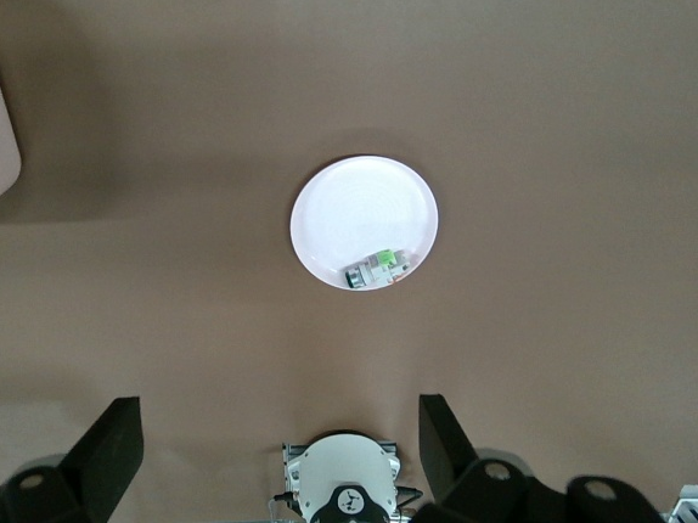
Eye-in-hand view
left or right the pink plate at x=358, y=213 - Right
